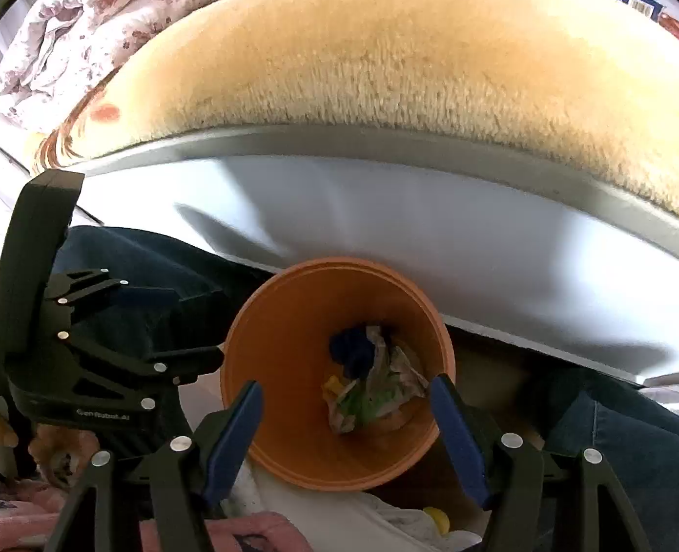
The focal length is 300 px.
[request] I want to know how far the point at (x=262, y=138) is from the camera. (in meters) No need to be exact.
[reply] Roughly 0.16m.
[request] I need to know which is nearer the camera, the bin seen at (x=286, y=350) or the point at (x=251, y=345).
[reply] The point at (x=251, y=345) sits closer.
[request] From the camera, how far is the point at (x=361, y=120)? (in meters) No need to be exact.
[reply] The depth is 0.11m.
